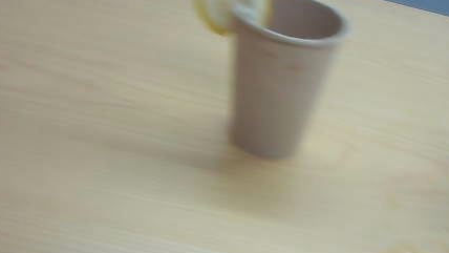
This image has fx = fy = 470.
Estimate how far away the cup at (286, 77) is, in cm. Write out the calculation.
Real span ≈ 5.5 cm
Opposite edges: (235, 56), (318, 91)
Apparent span = √((318 - 235)² + (91 - 56)²) = 90 px
Distance = focal length · real span / apparent span = 470 · 5.5 / 90 = 28.7 cm
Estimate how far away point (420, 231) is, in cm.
30.6
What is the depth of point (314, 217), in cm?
29.4
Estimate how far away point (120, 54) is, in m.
0.393
